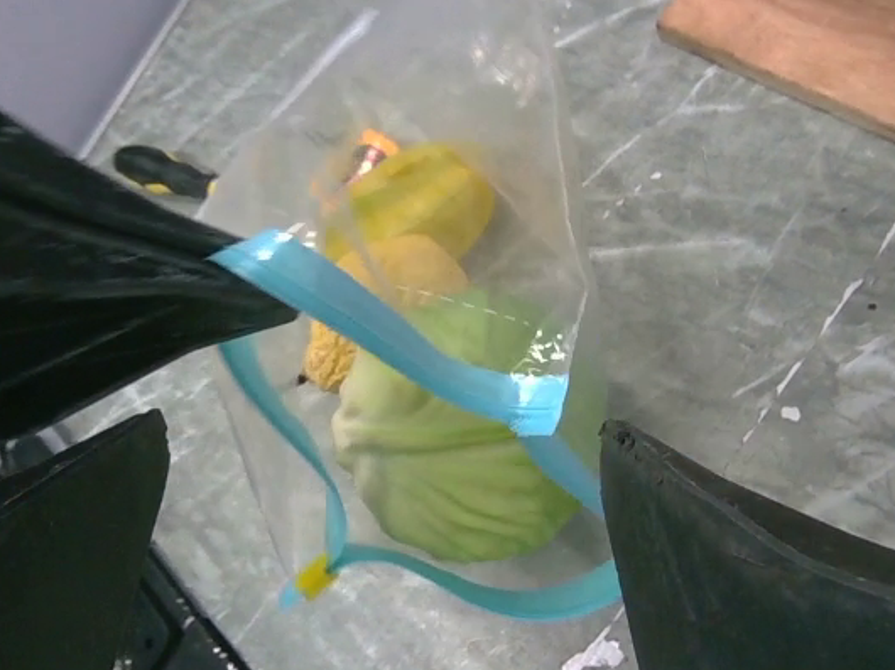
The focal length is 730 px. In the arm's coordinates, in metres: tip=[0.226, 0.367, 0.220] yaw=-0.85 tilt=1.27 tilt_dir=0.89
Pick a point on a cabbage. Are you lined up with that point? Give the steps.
Cabbage: at (438, 446)
Going straight down, the gripper lands at: (572, 509)
Gap right in the image ≈ -0.031 m
Gap up in the image ≈ 0.016 m
Image right, in the arm's axes = (cos(yaw), sin(yaw)) = (cos(-0.85), sin(-0.85)) = (0.660, -0.751)
Image up, in the arm's axes = (-sin(yaw), cos(yaw)) = (0.751, 0.660)
Move = gap right × image right + gap up × image up = -0.031 × (0.660, -0.751) + 0.016 × (0.751, 0.660) = (-0.008, 0.034) m
Target = tip + move = (0.226, 0.367) + (-0.008, 0.034) = (0.218, 0.401) m
Distance to move = √((-0.008)² + 0.034²) = 0.035 m
Lined up (within 0.02 m)? 0.035 ≥ 0.02, so no
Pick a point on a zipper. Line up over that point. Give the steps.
Zipper: at (404, 353)
Going straight down, the gripper lands at: (572, 509)
Gap right in the image ≈ -0.003 m
Gap up in the image ≈ 0.022 m
Image right, in the arm's axes = (cos(yaw), sin(yaw)) = (cos(-0.85), sin(-0.85)) = (0.660, -0.751)
Image up, in the arm's axes = (-sin(yaw), cos(yaw)) = (0.751, 0.660)
Move = gap right × image right + gap up × image up = -0.003 × (0.660, -0.751) + 0.022 × (0.751, 0.660) = (0.015, 0.017) m
Target = tip + move = (0.226, 0.367) + (0.015, 0.017) = (0.241, 0.384) m
Distance to move = √(0.015² + 0.017²) = 0.023 m
Lined up before moving (within 0.02 m)? 0.023 ≥ 0.02, so no
